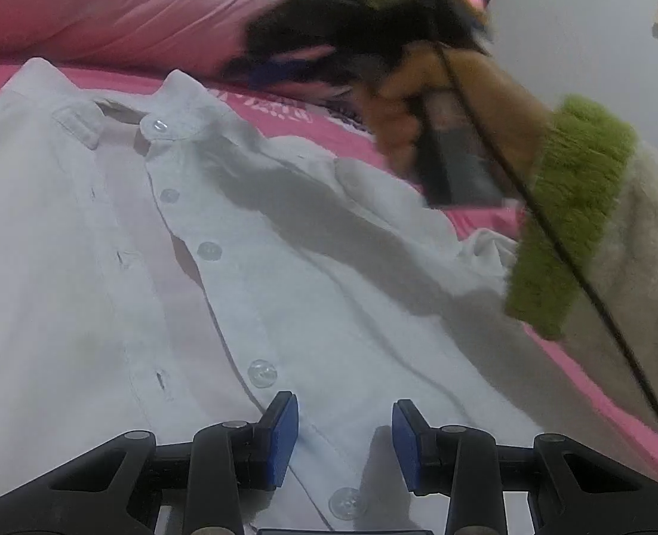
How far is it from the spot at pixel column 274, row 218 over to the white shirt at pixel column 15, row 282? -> 15.9 cm
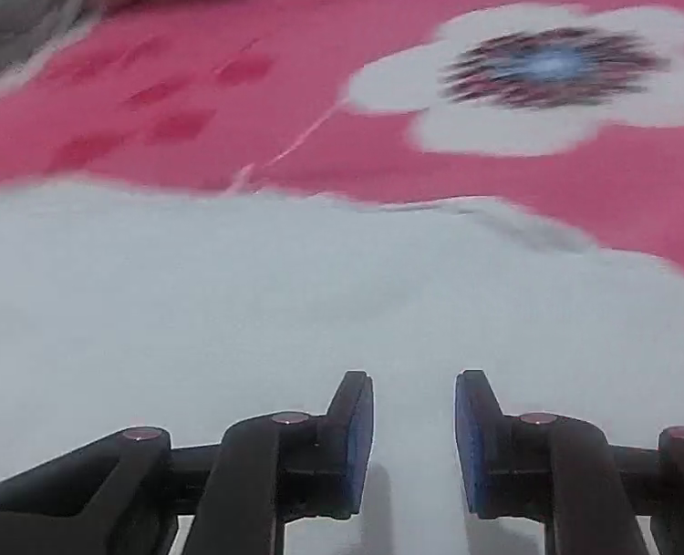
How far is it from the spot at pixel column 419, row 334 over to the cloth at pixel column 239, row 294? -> 7.3 cm
